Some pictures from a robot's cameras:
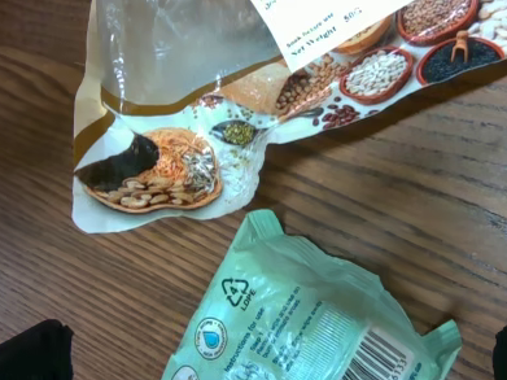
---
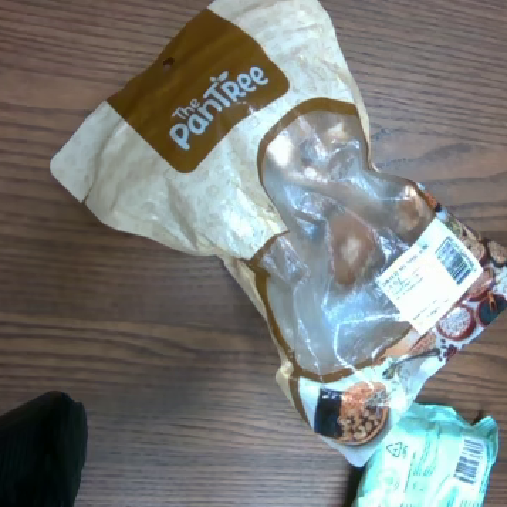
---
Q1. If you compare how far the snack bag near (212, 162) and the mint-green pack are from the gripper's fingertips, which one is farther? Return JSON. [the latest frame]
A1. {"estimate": "mint-green pack"}

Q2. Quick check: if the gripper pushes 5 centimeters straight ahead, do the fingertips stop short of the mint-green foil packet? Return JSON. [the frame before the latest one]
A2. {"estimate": false}

